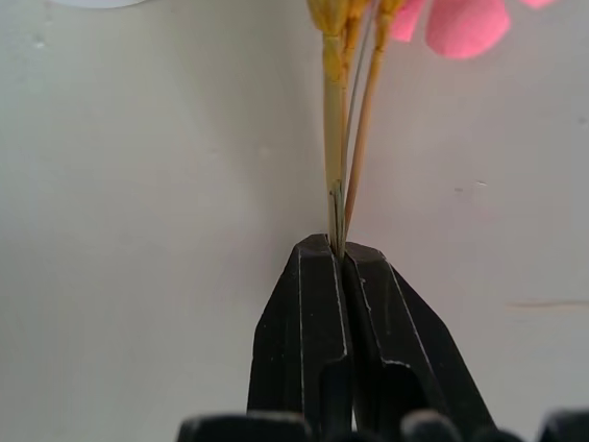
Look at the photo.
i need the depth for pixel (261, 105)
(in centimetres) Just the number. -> 11.5
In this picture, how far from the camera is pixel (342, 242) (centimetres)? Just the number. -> 8.6
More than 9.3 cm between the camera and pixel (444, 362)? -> no
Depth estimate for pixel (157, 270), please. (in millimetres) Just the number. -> 116
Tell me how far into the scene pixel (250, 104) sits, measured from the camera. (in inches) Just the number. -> 4.5
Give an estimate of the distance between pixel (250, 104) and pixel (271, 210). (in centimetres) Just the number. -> 3.0
